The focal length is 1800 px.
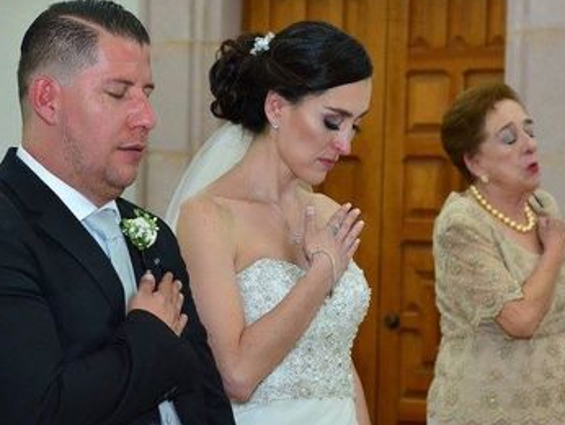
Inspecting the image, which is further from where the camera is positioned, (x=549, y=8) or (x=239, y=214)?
(x=549, y=8)

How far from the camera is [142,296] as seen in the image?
279 centimetres

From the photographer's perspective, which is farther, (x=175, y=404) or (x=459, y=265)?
(x=459, y=265)

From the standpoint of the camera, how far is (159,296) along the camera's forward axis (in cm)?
280

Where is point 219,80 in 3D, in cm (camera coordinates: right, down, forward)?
(-14, -28, 387)

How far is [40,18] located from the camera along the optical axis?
9.59 feet

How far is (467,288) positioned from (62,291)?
236cm

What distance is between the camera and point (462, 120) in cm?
508

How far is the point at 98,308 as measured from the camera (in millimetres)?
2794

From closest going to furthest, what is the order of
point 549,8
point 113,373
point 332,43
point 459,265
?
point 113,373
point 332,43
point 459,265
point 549,8

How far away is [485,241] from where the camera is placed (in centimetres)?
500

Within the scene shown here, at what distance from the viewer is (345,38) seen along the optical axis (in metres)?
3.68

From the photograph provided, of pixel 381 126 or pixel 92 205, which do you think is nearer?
pixel 92 205

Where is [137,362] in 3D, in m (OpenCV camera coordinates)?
(-0.22, 0.22, 2.67)

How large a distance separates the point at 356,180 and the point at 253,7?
2.94 ft

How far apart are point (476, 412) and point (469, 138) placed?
0.78m

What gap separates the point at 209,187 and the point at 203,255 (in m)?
0.26

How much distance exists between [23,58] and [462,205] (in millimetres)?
2324

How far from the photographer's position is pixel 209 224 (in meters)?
3.62

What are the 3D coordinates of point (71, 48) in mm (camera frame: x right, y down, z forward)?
(-336, -260, 2853)

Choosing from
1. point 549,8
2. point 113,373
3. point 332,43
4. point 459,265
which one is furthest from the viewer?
point 549,8

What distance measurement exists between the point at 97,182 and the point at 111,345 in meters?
0.29

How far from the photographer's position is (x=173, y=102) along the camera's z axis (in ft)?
24.7
